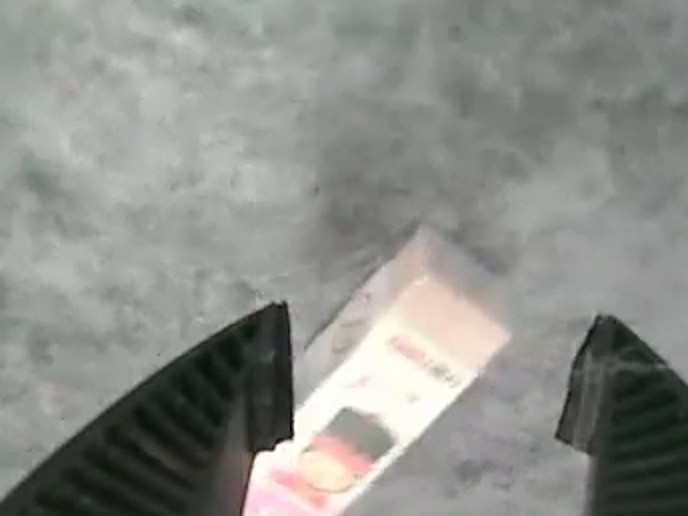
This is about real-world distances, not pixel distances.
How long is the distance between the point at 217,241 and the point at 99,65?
0.030 meters

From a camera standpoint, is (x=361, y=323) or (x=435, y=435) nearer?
(x=361, y=323)

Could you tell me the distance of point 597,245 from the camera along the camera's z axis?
0.129 metres

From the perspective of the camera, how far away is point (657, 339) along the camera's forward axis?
0.443ft

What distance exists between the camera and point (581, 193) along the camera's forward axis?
0.410ft

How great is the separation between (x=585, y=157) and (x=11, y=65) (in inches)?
3.12

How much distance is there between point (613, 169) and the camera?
12.3cm

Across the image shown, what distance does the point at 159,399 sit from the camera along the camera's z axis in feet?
0.358

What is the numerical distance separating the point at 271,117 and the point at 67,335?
49 mm

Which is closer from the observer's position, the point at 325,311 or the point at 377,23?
the point at 377,23

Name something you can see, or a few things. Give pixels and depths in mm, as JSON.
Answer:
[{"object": "small pink-and-white packet", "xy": [383, 387], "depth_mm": 126}]

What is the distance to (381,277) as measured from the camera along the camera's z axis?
0.425 ft

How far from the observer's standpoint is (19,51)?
4.78 inches

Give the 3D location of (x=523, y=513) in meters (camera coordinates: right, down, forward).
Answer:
(0.030, 0.042, 0.152)

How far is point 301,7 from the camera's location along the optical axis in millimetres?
116

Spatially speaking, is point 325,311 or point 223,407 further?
point 325,311

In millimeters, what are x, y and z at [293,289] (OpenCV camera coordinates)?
(-8, 5, 135)

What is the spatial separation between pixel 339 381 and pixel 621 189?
47 millimetres
